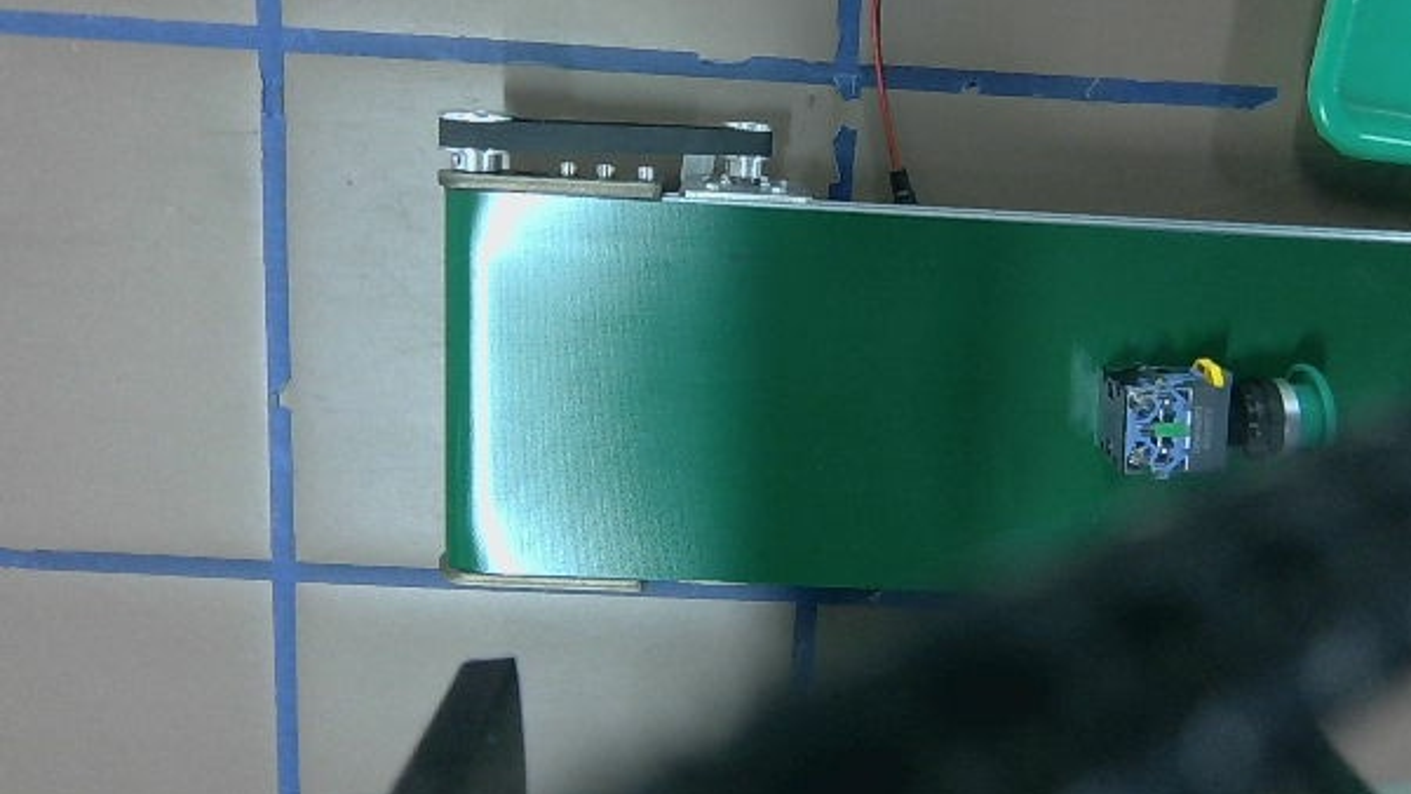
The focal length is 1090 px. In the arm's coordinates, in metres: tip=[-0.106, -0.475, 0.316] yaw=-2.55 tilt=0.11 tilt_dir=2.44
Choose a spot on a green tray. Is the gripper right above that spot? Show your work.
Green tray: pixel (1405, 81)
Spot straight below the gripper: (771, 302)
Gap right in the image ≈ 0.277 m
Gap up in the image ≈ 0.077 m
Image right, in the arm's axes = (cos(yaw), sin(yaw)) = (cos(-2.55), sin(-2.55)) = (-0.830, -0.558)
Image up, in the arm's axes = (-sin(yaw), cos(yaw)) = (0.558, -0.830)
Move = gap right × image right + gap up × image up = 0.277 × (-0.830, -0.558) + 0.077 × (0.558, -0.830) = (-0.187, -0.218) m
New position = tip + move = (-0.106, -0.475) + (-0.187, -0.218) = (-0.293, -0.693) m
Length of the move = √((-0.187)² + (-0.218)²) = 0.287 m
Lined up (within 0.02 m)? 0.287 ≥ 0.02, so no
